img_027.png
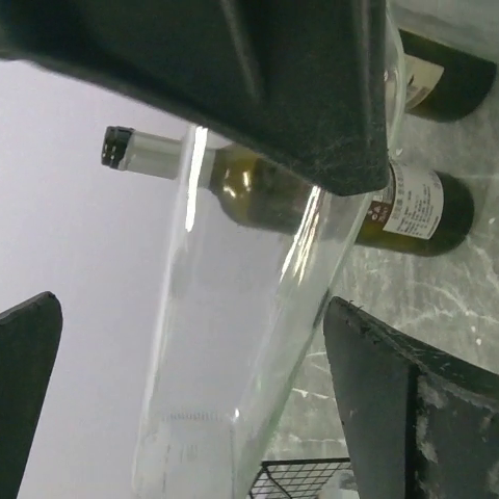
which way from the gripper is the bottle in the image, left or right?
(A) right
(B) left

(A) right

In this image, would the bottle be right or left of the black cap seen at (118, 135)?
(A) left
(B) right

(B) right

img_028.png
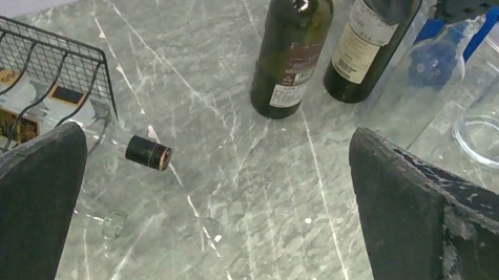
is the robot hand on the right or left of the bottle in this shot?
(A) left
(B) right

(A) left

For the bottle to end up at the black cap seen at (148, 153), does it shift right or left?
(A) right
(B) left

(B) left

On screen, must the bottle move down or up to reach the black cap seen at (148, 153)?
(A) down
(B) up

(A) down

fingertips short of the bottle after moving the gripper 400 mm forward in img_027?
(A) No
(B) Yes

(A) No

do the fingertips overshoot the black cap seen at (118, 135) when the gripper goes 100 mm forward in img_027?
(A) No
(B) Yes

(A) No

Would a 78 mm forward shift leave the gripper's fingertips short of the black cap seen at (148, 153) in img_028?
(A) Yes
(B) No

(A) Yes

